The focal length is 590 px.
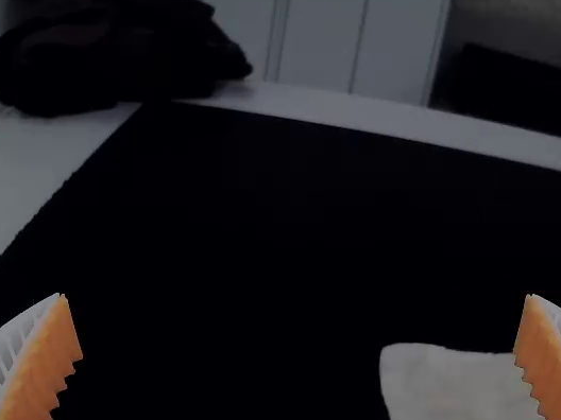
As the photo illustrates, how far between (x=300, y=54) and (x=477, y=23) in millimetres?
1391

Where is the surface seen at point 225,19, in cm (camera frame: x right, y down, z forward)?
(-34.9, -118.9, 347.2)

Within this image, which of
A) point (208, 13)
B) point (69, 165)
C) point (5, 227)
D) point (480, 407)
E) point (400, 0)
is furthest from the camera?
point (400, 0)

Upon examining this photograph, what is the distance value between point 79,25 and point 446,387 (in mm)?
714

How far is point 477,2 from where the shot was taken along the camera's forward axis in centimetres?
377.6

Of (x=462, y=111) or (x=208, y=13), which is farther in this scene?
(x=462, y=111)

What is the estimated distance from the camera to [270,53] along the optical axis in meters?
3.553

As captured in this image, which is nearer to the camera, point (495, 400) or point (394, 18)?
point (495, 400)

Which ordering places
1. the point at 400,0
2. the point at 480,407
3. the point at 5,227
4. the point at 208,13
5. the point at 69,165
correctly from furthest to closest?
the point at 400,0, the point at 208,13, the point at 69,165, the point at 5,227, the point at 480,407

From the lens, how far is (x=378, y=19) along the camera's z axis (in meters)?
3.377

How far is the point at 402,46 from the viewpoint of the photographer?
3.436 meters

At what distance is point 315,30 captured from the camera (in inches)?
136.02

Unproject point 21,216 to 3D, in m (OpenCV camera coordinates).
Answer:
(-0.267, 0.006, 0.547)

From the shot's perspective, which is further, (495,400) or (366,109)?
(366,109)

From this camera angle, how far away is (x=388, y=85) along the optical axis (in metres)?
3.564

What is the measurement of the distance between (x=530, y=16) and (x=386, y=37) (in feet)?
4.248

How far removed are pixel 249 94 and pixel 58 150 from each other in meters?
0.412

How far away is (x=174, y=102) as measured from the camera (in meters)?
0.875

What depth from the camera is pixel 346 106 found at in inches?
40.72

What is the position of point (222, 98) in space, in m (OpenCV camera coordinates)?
(-0.100, -0.192, 0.988)

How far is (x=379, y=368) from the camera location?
40.5 centimetres

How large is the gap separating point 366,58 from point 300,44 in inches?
16.47

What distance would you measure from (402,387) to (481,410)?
6.2 cm
